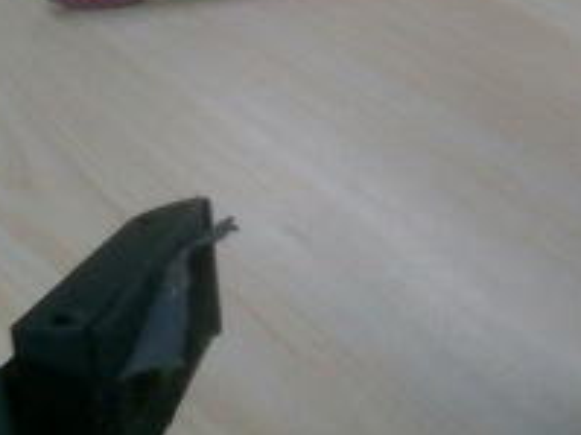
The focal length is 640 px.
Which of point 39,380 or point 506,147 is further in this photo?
point 506,147

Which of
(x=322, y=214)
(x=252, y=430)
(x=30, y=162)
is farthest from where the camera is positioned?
(x=30, y=162)

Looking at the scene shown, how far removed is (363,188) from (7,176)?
10.0cm

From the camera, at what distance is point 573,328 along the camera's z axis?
13.3 cm

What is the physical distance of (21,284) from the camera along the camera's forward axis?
17.1 cm

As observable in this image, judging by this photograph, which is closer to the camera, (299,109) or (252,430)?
(252,430)

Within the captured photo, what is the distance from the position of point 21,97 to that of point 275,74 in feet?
0.254

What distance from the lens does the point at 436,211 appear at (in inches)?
6.08

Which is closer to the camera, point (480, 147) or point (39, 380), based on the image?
point (39, 380)

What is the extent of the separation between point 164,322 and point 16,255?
109mm

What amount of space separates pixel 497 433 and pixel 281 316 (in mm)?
54

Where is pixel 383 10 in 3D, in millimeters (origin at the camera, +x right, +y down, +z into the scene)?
(29, -64, 191)

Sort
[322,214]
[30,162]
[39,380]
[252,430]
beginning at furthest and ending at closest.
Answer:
[30,162]
[322,214]
[252,430]
[39,380]

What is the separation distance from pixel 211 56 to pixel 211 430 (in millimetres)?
108

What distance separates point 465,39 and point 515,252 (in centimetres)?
7.0

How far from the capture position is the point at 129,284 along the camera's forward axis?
0.246ft

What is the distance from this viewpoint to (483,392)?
0.431 ft

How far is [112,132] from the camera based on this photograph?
0.189m

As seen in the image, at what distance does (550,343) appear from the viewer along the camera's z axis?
13.3 centimetres

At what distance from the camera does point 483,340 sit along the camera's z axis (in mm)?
137

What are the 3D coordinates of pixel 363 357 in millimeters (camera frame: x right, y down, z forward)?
(17, 31, 141)

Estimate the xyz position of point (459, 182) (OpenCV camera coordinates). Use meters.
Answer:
(0.043, -0.009, 0.157)

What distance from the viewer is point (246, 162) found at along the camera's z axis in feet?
0.572
